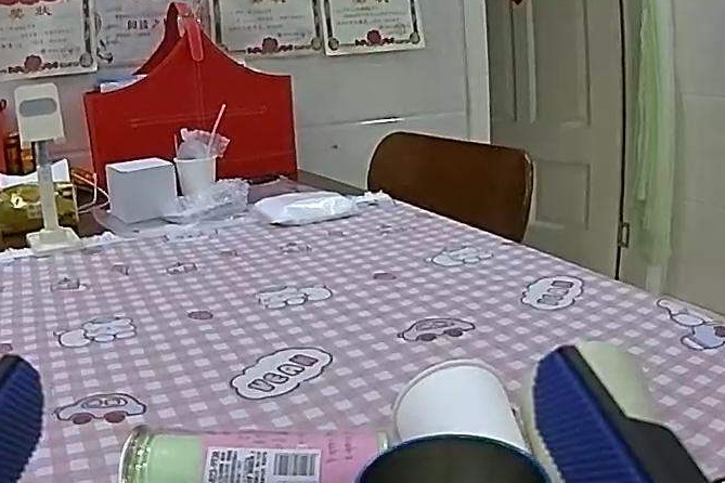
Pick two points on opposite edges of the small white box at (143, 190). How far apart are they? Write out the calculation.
Physical size ≈ 11.4 cm
Edges: (109, 195), (176, 186)
Size in the image = √((176 − 109)² + (195 − 186)²) = 68 px
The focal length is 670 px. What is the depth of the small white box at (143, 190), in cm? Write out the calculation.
Depth = focal length × physical size ÷ size in the image = 670 × 11.4 ÷ 68 = 112.3 cm
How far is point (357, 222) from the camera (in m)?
0.960
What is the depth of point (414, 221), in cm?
93.5
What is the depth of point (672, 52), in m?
2.070
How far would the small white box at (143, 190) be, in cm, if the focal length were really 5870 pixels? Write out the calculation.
Depth = focal length × physical size ÷ size in the image = 5870 × 11.4 ÷ 68 = 984.1 cm
